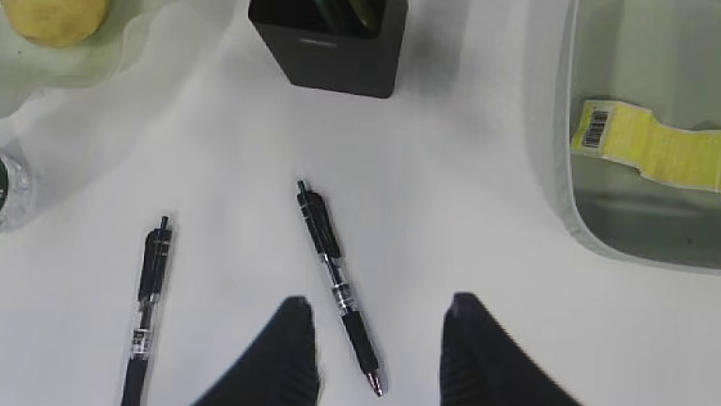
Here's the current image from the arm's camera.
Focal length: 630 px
How far must I translate sideways so my jaws align with the pen holder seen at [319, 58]?

28mm left, roughly.

I want to know the distance between the gripper fingertips and the yellow waste paper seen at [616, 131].

315mm, roughly.

Advance the TCP 100mm along its approach direction: would it remain short of the pen holder?

yes

